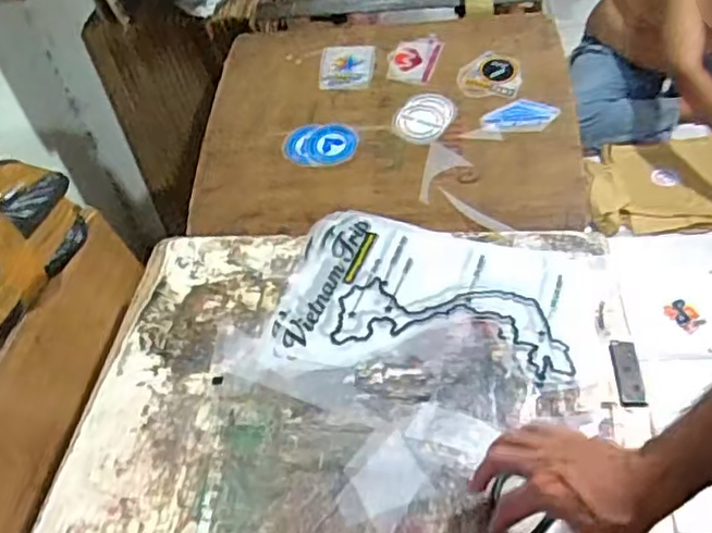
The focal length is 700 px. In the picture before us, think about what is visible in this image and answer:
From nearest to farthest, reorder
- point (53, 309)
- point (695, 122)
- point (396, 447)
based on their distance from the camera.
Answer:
point (396, 447), point (53, 309), point (695, 122)

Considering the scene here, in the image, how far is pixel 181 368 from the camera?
2.694 feet

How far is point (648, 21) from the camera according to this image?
1926 mm

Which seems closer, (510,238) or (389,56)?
(510,238)

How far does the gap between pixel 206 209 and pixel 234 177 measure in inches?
2.79

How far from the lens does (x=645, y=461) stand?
0.526 m

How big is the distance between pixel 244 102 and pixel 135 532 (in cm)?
65.9

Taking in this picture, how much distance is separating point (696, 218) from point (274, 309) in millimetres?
1461

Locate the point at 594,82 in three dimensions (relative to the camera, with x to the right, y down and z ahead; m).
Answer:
(0.738, -0.571, 2.091)

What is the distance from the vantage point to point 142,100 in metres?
1.529

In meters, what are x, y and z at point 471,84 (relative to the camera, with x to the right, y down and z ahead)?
(0.183, -0.288, 1.073)

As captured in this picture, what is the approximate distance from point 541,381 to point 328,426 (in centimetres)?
23.2

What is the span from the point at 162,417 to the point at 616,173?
162.5cm

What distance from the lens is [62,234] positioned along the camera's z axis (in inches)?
33.45

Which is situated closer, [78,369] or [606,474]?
[606,474]

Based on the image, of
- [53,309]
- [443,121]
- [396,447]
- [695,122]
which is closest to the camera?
[396,447]

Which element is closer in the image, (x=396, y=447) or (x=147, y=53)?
(x=396, y=447)

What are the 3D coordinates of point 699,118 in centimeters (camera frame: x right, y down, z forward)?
(107.5, -46.7, 211.8)

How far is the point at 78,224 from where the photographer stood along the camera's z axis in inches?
34.66

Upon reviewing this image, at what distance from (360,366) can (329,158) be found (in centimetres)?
37.8

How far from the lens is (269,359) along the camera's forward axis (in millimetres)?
813

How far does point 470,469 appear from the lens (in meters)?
0.694

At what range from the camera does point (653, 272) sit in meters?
1.778
